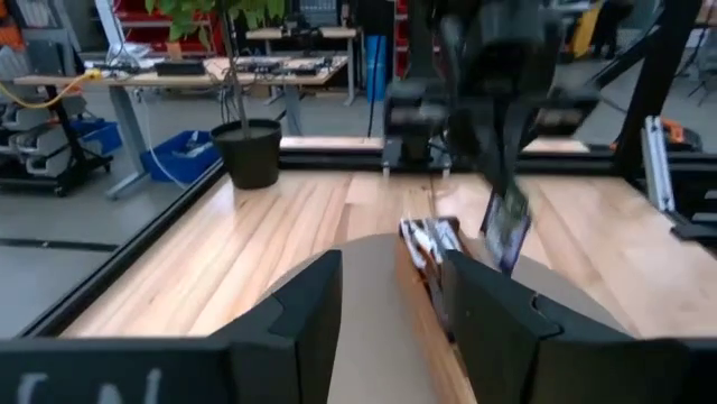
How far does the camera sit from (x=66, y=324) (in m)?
0.369

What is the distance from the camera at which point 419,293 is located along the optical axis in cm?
33.8

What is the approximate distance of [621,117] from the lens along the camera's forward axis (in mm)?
3260

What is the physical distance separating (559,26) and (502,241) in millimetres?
168

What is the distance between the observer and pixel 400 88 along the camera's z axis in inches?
11.75

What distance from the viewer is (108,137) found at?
2.884m

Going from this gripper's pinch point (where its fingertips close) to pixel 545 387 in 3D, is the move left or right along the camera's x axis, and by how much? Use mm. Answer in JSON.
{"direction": "right", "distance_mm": 20}

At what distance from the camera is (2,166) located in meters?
2.435

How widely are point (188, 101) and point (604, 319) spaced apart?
4335 mm

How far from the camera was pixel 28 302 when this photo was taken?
62.23 inches

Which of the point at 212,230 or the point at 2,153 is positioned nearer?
the point at 212,230

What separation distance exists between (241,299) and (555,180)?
0.544 m

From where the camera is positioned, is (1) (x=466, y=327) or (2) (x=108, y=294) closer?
(1) (x=466, y=327)

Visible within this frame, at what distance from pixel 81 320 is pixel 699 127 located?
4063mm

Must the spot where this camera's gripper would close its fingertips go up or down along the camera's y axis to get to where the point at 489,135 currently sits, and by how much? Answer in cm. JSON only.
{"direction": "up", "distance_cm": 7.6}

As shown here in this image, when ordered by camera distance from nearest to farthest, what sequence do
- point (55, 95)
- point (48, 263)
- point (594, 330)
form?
1. point (594, 330)
2. point (48, 263)
3. point (55, 95)

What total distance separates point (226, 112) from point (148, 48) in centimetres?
94.3

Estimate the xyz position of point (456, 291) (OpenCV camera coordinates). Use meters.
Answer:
(0.025, 0.022, 0.093)

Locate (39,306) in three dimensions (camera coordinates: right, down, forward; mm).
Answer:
(-1397, 441, 1557)

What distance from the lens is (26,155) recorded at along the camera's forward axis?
2.285m

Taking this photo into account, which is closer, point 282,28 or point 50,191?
point 50,191

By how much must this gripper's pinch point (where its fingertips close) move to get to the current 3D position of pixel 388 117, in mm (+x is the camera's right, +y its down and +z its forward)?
(13, -96, 211)

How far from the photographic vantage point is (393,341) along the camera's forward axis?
0.346 metres

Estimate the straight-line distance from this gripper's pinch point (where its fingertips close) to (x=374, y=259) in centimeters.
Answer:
34.8

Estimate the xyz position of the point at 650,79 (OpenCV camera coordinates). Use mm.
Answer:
(445, -194, 552)

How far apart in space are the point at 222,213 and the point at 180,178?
2218 millimetres

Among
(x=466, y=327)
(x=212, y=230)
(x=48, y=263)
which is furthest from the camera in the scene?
(x=48, y=263)
